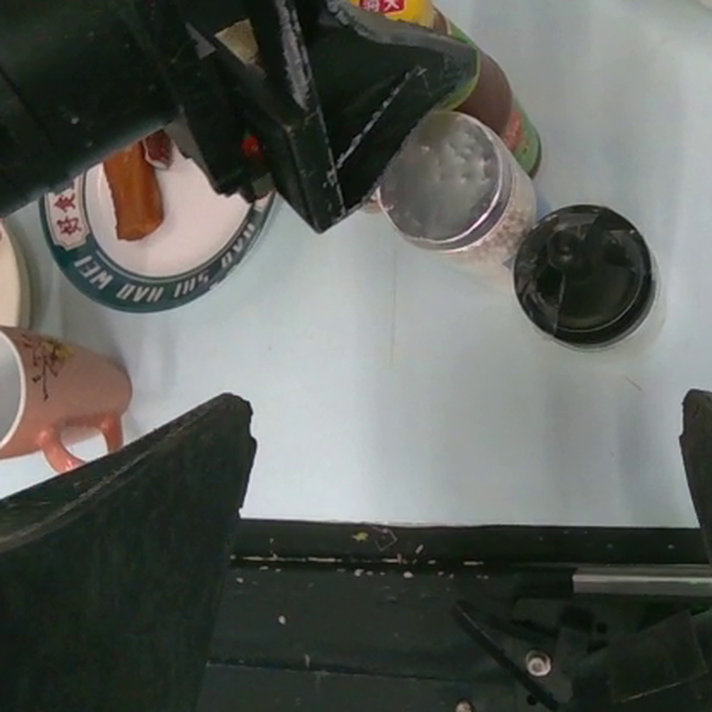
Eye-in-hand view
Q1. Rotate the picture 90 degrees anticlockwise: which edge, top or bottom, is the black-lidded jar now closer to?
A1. Top

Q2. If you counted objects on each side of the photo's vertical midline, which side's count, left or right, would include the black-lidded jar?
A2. Right

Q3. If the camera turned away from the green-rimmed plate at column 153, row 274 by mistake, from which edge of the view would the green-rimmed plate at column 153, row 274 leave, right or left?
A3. Left

